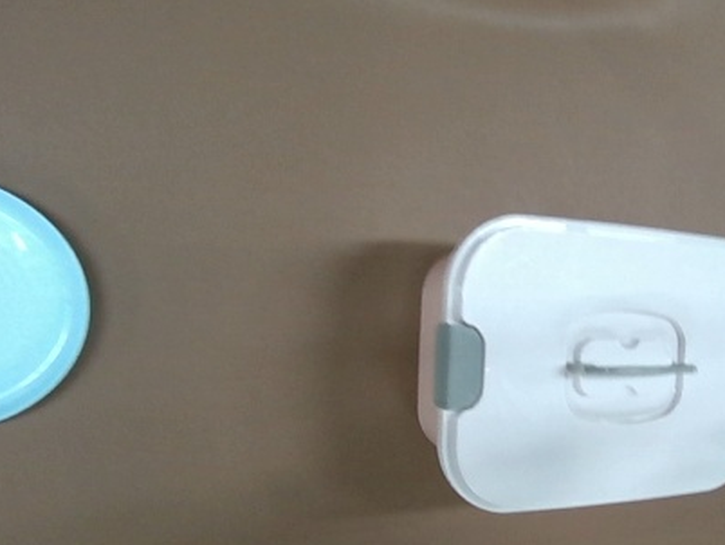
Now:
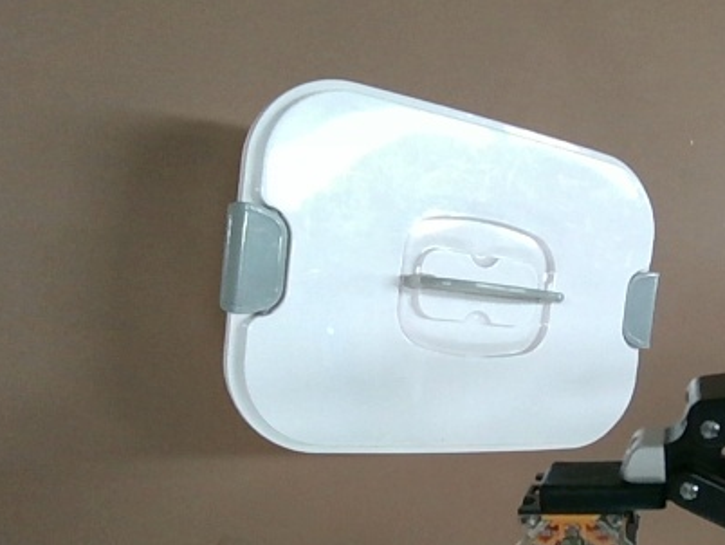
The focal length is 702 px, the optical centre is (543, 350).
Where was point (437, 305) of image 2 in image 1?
[595, 386]
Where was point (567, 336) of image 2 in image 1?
[698, 397]
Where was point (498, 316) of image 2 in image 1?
[643, 388]
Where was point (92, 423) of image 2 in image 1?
[322, 490]
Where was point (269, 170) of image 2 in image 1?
[467, 296]
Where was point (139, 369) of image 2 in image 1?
[353, 444]
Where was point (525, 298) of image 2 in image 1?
[664, 371]
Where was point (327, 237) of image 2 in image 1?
[510, 343]
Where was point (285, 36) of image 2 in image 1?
[446, 164]
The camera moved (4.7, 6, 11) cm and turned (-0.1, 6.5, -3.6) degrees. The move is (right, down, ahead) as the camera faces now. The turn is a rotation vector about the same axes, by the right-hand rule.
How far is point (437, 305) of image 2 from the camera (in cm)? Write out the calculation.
In image 1: (595, 386)
Lens distortion: small
Without the rotation = (595, 386) rotated by (0.1, -6.5, 3.6) degrees = (513, 385)
Parallax in y = 385 - 305 = 80 px
Pixels from centre = 385 - 350 = 35 px
Depth = (focal length * move down - pixels from centre * move ahead) / parallax = (702 * 6 - 35 * 11) / 80 = (4212 - 385) / 80 = 3827 / 80 = 47.8 cm
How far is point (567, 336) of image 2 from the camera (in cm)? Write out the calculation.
In image 1: (698, 397)
Lens distortion: small
Without the rotation = (698, 397) rotated by (0.1, -6.5, 3.6) degrees = (613, 402)
Parallax in y = 402 - 336 = 66 px
Pixels from centre = 402 - 350 = 52 px
Depth = (focal length * move down - pixels from centre * move ahead) / parallax = (702 * 6 - 52 * 11) / 66 = (4212 - 572) / 66 = 3640 / 66 = 55.2 cm
